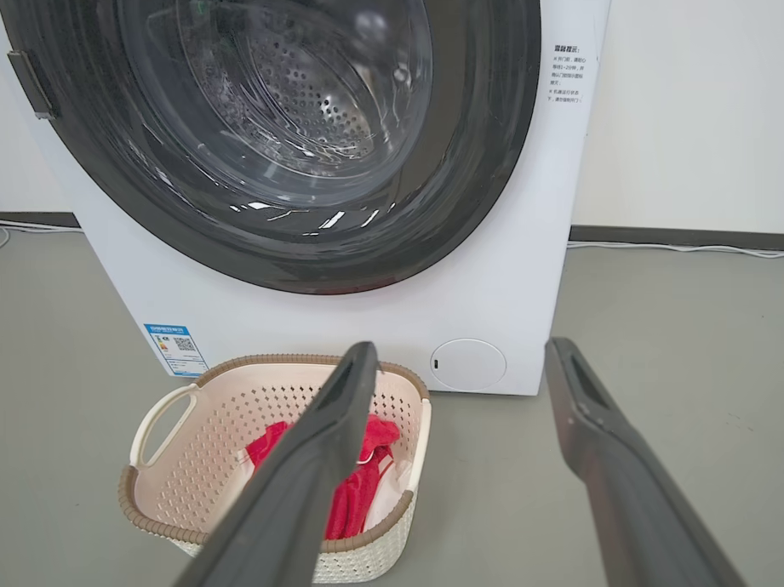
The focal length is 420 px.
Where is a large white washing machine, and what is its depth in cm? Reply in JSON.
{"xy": [308, 130], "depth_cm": 47.8}
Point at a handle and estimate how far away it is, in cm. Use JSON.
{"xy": [184, 392], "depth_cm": 51.2}
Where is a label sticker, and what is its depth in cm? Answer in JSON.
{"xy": [569, 62], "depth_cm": 39.0}
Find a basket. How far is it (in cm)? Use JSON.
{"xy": [180, 486], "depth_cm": 48.9}
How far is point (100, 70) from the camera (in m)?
0.418
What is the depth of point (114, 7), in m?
0.390
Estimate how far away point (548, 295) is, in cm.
55.6
